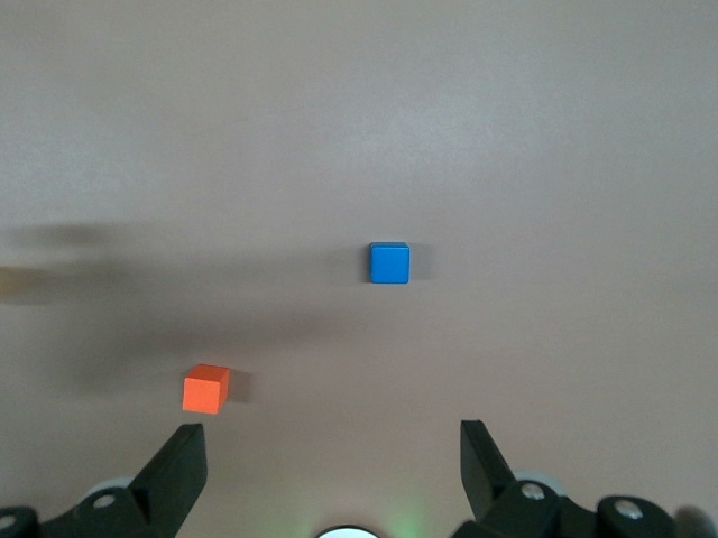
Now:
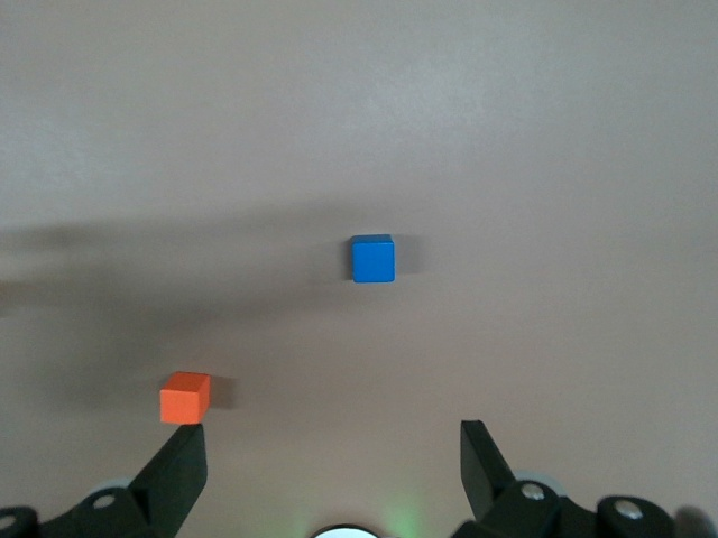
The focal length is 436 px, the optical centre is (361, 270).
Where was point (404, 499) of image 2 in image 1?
[407, 501]
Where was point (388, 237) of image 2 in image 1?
[404, 244]
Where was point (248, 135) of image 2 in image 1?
[282, 147]
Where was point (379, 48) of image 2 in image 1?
[403, 77]
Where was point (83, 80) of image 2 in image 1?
[140, 93]
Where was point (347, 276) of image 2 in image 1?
[365, 277]
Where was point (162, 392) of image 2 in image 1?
[186, 381]
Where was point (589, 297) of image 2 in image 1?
[586, 308]
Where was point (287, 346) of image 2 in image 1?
[305, 344]
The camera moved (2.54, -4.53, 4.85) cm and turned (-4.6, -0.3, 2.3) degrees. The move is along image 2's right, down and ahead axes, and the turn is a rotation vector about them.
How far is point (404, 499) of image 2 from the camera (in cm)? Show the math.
Same point in image 1: (407, 501)
Lens distortion: small
Corrected for the turn = (407, 501) rotated by (4.6, 0.3, -2.3) degrees = (416, 456)
Disparity in y = 456 - 499 = -43 px
Pixels from centre = 456 - 270 = 186 px
Depth = (focal length * move down - pixels from centre * move ahead) / disparity = (436 * (-4.53) - 186 * 4.85) / (-43) = (-1975.08 - 902.1) / (-43) = -2877.18 / (-43) = 66.9 cm
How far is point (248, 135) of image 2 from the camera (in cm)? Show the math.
Same point in image 1: (282, 147)
Lens distortion: small
Corrected for the turn = (282, 147) rotated by (4.6, 0.3, -2.3) degrees = (277, 112)
Disparity in x = 277 - 248 = 29 px
Pixels from centre = 277 - 361 = -84 px
Depth = (focal length * move right - pixels from centre * move ahead) / disparity = (436 * 2.54 - (-84) * 4.85) / 29 = (1107.44 - (-407.4)) / 29 = 1514.84 / 29 = 52.2 cm
